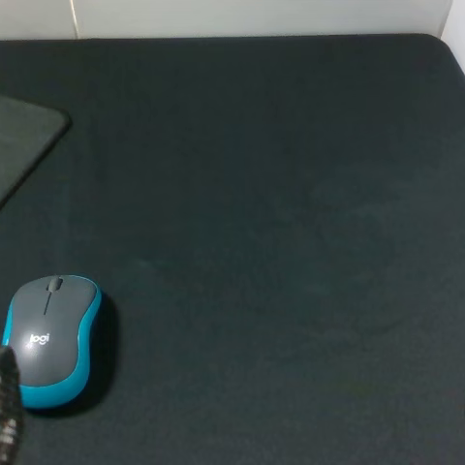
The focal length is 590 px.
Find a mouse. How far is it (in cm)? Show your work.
Position in the image: (52, 334)
Edge pixels: (36, 409), (60, 275)
Size in pixels = √((60 - 36)² + (409 - 275)²) = 136 px
Physical size ≈ 8.7 cm
Distance = focal length · physical size / size in pixels = 590 · 8.7 / 136 = 37.7 cm
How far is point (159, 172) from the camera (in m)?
0.507
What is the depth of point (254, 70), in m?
0.608
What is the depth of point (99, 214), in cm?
47.4
